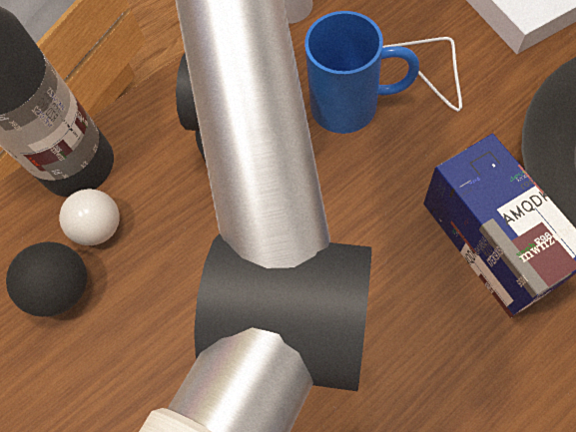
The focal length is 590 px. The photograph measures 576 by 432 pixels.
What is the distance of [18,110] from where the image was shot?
0.450 m

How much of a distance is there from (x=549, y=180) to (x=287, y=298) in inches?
14.53

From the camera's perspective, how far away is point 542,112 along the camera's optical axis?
55.5 centimetres

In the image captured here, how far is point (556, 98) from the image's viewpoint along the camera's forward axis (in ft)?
1.845

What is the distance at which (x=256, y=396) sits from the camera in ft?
0.821

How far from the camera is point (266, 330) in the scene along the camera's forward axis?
0.263m

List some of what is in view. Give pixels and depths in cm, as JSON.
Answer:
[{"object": "box", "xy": [505, 224], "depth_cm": 45.5}]

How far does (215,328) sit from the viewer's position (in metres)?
0.266

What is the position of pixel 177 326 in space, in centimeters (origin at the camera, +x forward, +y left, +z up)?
(52.7, 9.8, -9.9)

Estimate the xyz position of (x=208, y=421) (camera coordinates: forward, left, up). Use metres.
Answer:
(0.244, 0.033, -0.084)

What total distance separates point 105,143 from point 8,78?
16.0 centimetres

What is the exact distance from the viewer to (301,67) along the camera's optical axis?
2.040 ft

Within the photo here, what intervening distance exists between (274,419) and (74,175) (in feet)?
1.233

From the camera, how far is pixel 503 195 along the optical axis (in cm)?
46.4

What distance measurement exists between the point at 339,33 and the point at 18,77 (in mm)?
279
